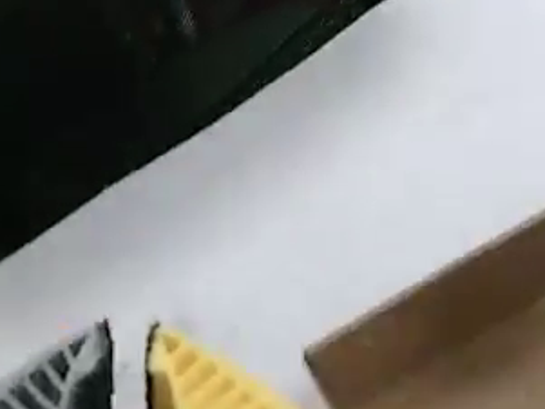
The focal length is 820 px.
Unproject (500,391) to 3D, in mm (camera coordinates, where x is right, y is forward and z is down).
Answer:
(97, 372, 80)

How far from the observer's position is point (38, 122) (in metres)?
0.690

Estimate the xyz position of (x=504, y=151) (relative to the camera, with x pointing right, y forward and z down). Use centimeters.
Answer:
(12.4, 45.9, -2.9)

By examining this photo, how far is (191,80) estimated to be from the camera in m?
0.728

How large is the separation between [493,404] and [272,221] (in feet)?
0.556

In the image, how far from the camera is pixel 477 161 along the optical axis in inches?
18.16

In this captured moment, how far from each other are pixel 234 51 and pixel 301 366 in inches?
15.13

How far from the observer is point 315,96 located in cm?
54.7

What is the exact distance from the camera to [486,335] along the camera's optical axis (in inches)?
15.36

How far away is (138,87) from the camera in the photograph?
0.711 meters

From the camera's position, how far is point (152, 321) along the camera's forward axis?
18.55 inches

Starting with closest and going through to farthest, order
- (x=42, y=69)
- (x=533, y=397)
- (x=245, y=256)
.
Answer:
(x=533, y=397) < (x=245, y=256) < (x=42, y=69)

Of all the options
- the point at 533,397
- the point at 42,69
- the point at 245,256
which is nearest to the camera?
the point at 533,397

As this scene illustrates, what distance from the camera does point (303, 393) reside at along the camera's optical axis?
406 millimetres

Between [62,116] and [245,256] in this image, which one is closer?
[245,256]

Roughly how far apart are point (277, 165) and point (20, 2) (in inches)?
9.61

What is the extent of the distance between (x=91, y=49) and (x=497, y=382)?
430 millimetres

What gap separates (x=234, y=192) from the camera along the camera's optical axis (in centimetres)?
51.8

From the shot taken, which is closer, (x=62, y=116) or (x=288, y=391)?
(x=288, y=391)

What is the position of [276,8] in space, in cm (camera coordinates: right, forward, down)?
(0.3, 72.2, -17.4)

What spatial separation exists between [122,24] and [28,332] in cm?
27.9

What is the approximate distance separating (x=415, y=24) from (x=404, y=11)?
0.019 meters
